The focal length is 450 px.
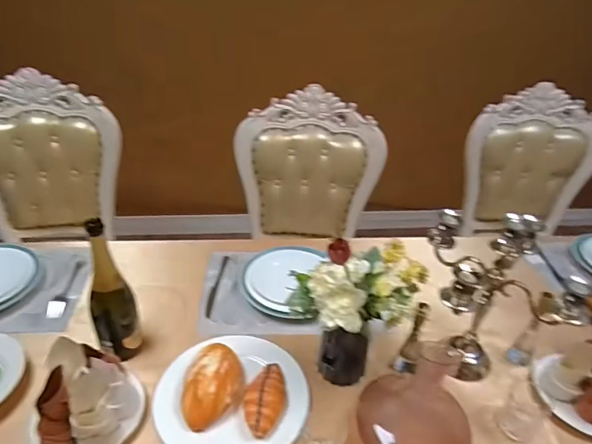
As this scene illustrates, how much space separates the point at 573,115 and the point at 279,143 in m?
1.154

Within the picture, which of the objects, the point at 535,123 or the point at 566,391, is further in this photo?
the point at 535,123

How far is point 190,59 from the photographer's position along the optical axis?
142.6cm

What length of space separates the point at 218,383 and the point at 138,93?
3.305 ft

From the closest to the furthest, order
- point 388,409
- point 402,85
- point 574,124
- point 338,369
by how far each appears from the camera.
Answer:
1. point 388,409
2. point 338,369
3. point 402,85
4. point 574,124

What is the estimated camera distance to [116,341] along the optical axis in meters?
0.899

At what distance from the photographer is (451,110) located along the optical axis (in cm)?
162.6

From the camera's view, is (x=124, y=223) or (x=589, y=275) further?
(x=124, y=223)

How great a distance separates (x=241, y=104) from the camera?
153.9 cm

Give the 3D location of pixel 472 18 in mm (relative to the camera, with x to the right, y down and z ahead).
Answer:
(550, -634, 1402)

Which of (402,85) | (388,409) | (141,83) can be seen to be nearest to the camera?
(388,409)

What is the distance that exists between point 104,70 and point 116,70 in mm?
43

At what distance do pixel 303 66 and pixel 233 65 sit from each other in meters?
0.236

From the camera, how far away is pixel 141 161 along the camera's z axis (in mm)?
1619

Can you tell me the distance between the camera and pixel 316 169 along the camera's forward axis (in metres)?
1.614

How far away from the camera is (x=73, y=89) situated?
1.549 metres

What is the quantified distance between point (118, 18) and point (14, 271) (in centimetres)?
76.5

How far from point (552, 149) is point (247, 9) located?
1316 mm

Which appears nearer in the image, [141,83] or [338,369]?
[338,369]

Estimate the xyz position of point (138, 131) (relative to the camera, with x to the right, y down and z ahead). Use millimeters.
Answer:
(-545, -315, 1560)

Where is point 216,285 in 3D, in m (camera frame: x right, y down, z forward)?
(-0.199, 0.159, 1.122)

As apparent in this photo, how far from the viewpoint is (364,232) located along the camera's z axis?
66.85 inches

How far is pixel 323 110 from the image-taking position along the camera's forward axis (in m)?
1.573
